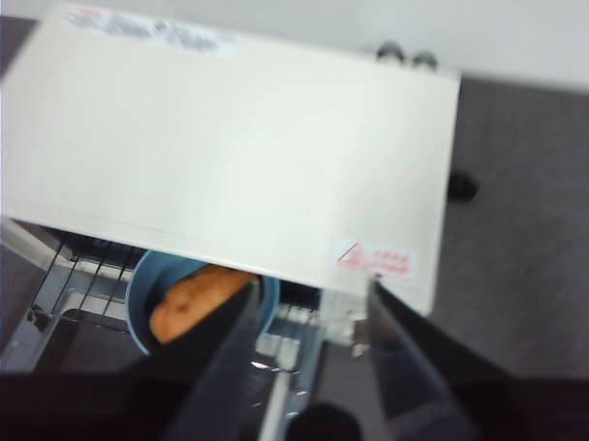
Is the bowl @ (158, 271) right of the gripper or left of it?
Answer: left
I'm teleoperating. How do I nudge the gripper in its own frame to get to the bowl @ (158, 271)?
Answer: left 0.144 m, down 0.125 m, forward 0.234 m
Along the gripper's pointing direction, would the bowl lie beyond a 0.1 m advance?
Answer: yes
